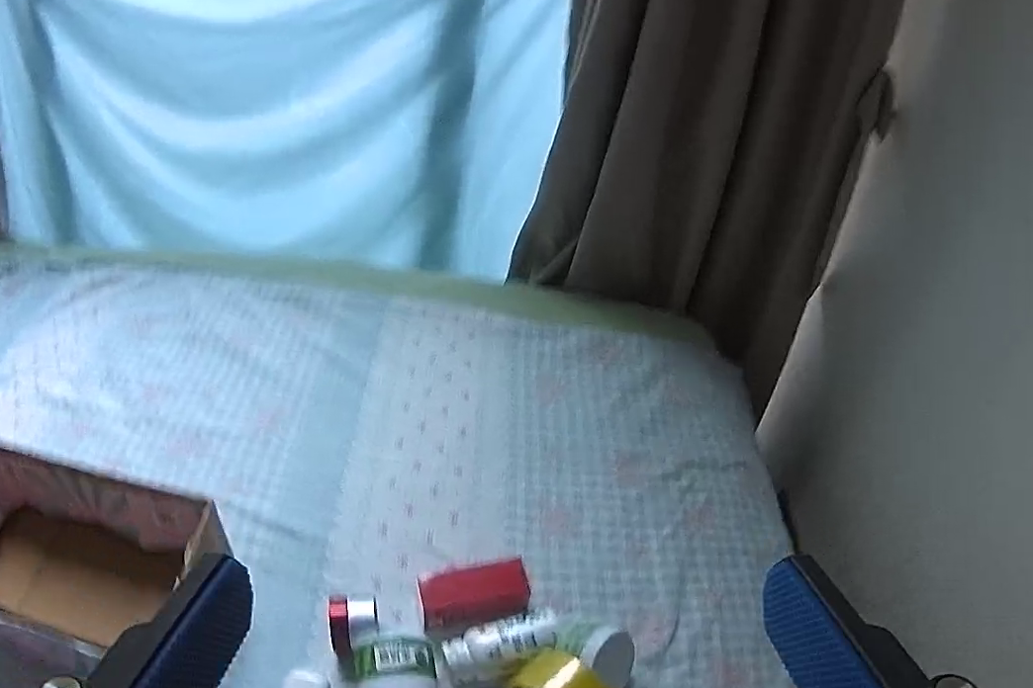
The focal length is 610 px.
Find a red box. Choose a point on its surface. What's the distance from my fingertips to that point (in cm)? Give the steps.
Where the fingertips would meet: pixel (507, 557), depth ≈ 12.9 cm
Red box: pixel (474, 590), depth ≈ 52.1 cm
Ahead = object depth − fingertip depth = 52.1 − 12.9 = 39.2 cm
Right of the fingertips ≈ -2.6 cm
Down from the fingertips ≈ 14.3 cm
Total distance = √(ahead² + right² + down²) = √(39.2² + (-2.6)² + 14.3²) = 41.8 cm
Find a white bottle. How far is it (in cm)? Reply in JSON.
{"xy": [504, 638], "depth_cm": 48.3}
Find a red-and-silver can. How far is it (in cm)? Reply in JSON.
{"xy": [352, 618], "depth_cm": 47.6}
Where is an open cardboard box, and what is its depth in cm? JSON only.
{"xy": [73, 568], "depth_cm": 48.7}
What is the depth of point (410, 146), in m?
1.01
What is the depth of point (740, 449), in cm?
74.7
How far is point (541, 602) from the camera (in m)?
0.56
